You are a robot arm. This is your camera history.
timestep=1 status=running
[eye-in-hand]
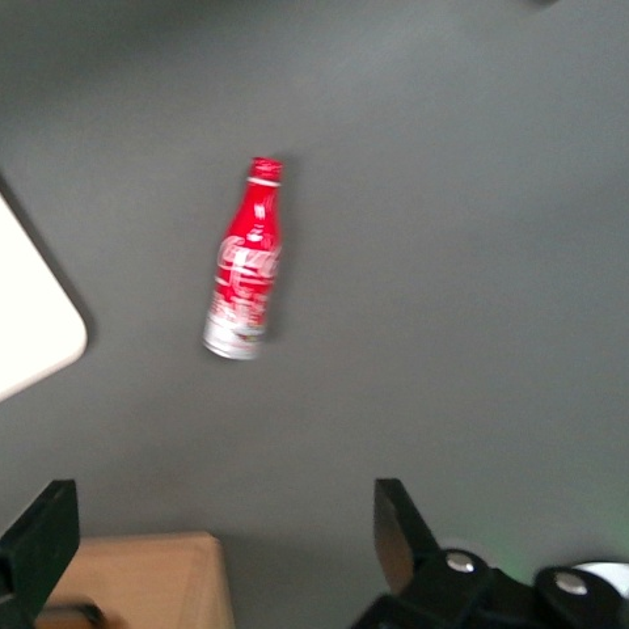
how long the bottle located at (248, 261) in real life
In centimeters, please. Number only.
19.2
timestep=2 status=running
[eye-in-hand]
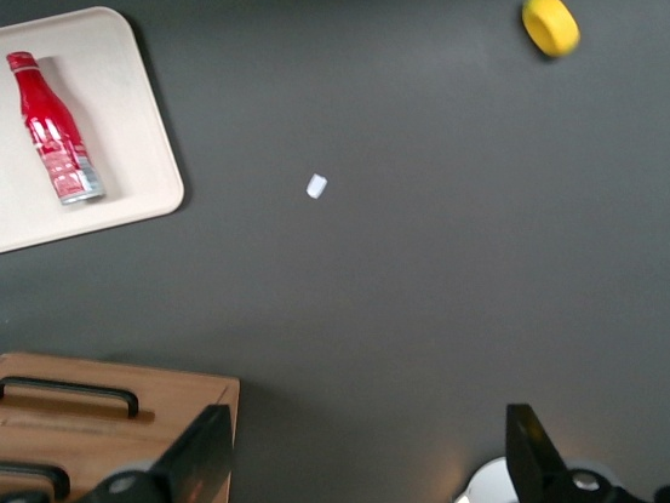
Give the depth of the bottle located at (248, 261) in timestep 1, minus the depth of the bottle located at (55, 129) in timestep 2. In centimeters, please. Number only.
-12.6
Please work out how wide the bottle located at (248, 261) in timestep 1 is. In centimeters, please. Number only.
5.8
